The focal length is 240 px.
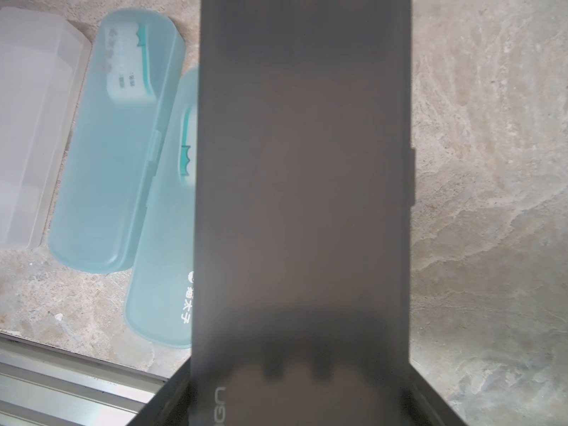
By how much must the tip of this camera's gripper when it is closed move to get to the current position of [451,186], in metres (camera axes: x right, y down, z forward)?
(0.131, -0.075, 0.096)

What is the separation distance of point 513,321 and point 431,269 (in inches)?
2.72

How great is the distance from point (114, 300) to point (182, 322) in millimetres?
79

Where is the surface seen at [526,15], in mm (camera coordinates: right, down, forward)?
(202, -153, 194)

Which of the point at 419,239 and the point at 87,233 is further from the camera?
the point at 87,233

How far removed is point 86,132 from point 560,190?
401 millimetres

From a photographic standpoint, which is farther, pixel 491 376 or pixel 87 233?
pixel 87 233

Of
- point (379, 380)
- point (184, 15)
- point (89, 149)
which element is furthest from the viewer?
point (184, 15)

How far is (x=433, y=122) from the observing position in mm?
197

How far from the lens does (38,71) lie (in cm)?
24.3

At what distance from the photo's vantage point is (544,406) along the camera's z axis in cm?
16.1

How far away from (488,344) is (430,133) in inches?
6.38

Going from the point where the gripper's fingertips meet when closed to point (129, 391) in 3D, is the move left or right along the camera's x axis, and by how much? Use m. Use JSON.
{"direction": "left", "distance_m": 0.141}

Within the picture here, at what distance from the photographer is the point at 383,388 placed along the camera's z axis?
0.060m

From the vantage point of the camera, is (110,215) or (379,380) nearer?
(379,380)

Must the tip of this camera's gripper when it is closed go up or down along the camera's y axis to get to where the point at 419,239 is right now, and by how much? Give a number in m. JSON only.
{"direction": "up", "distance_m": 0.034}

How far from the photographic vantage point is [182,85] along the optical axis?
22.5 centimetres

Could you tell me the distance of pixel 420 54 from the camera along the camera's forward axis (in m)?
0.204

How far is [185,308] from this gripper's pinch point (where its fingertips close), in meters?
0.133

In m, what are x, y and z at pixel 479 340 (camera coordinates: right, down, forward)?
(0.152, 0.092, 0.173)

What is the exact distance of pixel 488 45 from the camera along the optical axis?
196mm

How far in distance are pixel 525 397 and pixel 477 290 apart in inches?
3.10

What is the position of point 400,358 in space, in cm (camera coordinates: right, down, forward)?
(3.1, 3.6, 6.1)

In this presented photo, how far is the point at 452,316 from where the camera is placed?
178 millimetres

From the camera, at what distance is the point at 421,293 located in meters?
0.183

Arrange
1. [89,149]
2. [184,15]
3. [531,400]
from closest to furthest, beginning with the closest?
1. [531,400]
2. [89,149]
3. [184,15]

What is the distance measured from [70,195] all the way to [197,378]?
23.9cm
